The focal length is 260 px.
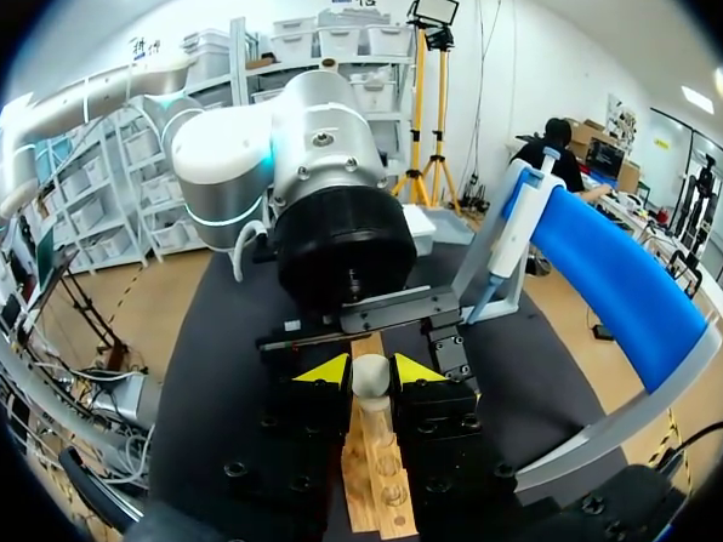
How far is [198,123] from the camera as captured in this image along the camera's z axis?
172mm

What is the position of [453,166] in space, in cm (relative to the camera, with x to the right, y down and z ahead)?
(90.9, -104.2, 229.4)

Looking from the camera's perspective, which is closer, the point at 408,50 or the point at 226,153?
the point at 226,153

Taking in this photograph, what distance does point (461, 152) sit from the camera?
7.214ft

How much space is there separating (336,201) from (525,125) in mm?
3057

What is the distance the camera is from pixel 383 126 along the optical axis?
1.977 m

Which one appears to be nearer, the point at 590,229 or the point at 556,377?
the point at 590,229

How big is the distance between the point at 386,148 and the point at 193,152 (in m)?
2.202

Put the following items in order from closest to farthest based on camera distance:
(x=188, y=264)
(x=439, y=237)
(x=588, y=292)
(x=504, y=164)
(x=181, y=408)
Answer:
(x=588, y=292) → (x=181, y=408) → (x=439, y=237) → (x=188, y=264) → (x=504, y=164)

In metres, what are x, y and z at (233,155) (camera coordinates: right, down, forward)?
(-0.112, -0.099, 0.186)

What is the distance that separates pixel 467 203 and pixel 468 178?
0.882 ft

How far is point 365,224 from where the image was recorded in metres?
0.098

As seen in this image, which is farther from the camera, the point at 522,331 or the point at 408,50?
the point at 408,50

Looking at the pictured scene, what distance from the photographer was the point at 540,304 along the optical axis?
1368mm

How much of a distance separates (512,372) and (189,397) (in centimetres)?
49.9

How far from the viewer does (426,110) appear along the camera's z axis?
6.198 feet

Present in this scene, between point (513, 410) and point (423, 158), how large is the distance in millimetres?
2309

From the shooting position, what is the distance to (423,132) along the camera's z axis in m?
2.023

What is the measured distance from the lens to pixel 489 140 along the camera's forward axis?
7.027 ft

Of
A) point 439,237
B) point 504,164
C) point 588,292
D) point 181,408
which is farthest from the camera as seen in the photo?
point 504,164

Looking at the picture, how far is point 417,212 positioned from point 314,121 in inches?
16.77

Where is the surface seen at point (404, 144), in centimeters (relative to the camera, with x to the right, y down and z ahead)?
(36.3, -108.7, 199.7)

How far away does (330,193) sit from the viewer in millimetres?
104
